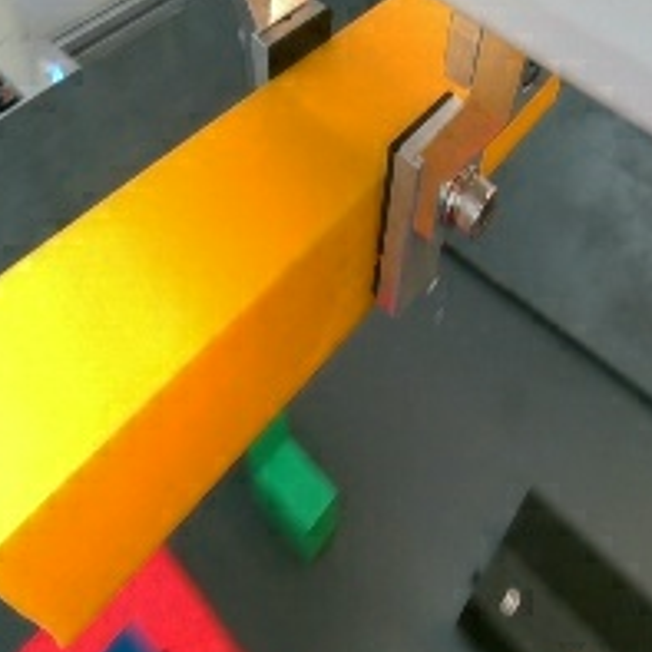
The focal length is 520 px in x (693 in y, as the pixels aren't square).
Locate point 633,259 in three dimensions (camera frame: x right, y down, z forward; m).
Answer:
(0.272, -0.044, 0.464)

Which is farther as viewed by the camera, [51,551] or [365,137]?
[365,137]

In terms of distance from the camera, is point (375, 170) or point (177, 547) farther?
point (177, 547)

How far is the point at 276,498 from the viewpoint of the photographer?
0.366m

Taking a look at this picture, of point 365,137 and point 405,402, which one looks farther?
point 405,402

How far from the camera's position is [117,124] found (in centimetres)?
43.0

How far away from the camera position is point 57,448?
0.282 ft

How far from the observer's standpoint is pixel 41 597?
9.2cm

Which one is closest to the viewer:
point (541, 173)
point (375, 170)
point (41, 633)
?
point (375, 170)

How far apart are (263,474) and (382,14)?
0.271m

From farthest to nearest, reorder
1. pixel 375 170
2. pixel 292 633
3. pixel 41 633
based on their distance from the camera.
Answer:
pixel 292 633 → pixel 41 633 → pixel 375 170

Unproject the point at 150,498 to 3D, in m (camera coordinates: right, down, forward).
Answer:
(-0.037, 0.027, 0.106)

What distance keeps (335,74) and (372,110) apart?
0.015 m

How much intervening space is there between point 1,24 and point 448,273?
0.460 metres

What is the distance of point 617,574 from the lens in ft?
1.153

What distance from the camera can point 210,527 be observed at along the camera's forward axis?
15.73 inches

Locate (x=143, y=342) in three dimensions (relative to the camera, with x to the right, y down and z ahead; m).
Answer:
(-0.035, 0.002, 0.098)

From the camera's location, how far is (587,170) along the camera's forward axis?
1.572 ft

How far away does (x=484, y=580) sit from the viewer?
37.6 cm

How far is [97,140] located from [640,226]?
469 mm

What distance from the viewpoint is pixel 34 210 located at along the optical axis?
0.397 meters

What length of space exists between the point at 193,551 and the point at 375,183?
12.94 inches

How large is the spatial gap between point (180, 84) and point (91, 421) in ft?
1.378
